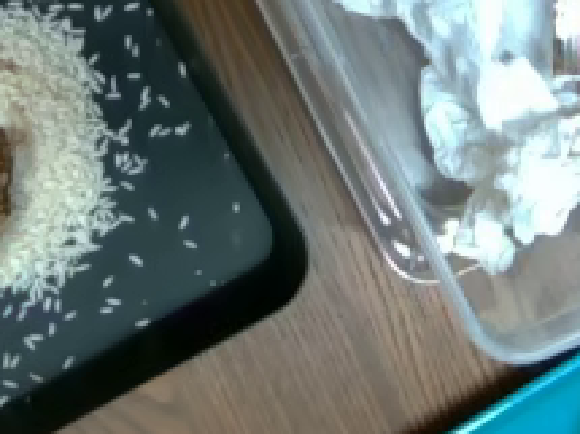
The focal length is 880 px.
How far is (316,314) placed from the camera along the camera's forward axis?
1.327 ft

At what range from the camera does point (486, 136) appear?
1.164 ft

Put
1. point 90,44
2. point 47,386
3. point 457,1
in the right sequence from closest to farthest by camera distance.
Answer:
point 457,1 < point 90,44 < point 47,386

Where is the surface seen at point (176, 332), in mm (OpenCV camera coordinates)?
(-51, 51, 394)

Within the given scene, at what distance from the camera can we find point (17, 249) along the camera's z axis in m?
0.376

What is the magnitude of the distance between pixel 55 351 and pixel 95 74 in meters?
0.125

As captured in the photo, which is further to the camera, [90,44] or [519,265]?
[519,265]

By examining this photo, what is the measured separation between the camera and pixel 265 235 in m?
0.394

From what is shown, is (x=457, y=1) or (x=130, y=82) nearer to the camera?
(x=457, y=1)

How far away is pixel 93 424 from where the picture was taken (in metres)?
0.401

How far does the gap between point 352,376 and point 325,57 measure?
0.477ft

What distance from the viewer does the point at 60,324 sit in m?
0.388

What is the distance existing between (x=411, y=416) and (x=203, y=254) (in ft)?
0.399

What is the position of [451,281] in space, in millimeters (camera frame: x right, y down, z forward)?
(54, 21, 307)

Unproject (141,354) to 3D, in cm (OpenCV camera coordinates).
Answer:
(-6.6, 6.0, 39.3)

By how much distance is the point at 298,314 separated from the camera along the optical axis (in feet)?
1.324

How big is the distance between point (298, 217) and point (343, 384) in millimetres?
80

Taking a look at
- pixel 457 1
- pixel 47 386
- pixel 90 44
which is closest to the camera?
pixel 457 1

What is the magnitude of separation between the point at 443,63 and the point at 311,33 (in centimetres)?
5.6

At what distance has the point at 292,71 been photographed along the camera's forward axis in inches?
14.99

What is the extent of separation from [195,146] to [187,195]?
0.071 feet

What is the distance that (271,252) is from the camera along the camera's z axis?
39.5 centimetres

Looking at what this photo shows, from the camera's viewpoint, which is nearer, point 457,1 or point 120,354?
point 457,1
